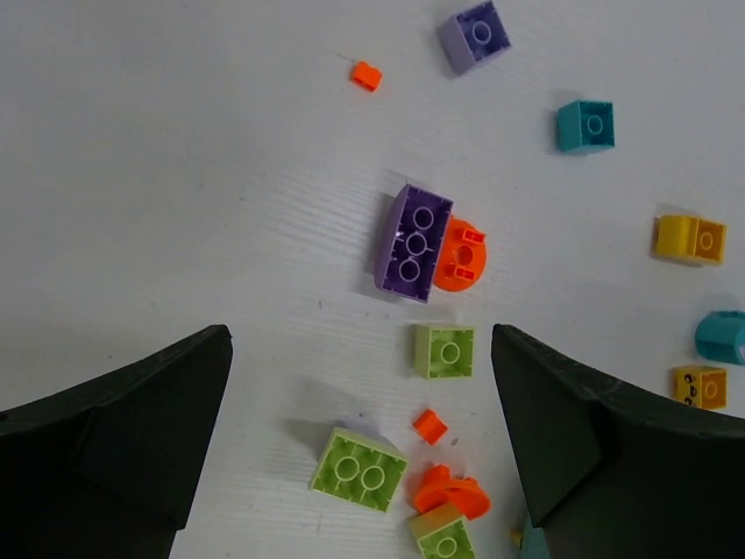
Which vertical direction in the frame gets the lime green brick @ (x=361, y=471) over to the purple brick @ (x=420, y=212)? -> up
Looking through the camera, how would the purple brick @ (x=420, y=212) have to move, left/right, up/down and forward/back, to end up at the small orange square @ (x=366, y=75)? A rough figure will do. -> left by 33 mm, up by 81 mm, back by 4 mm
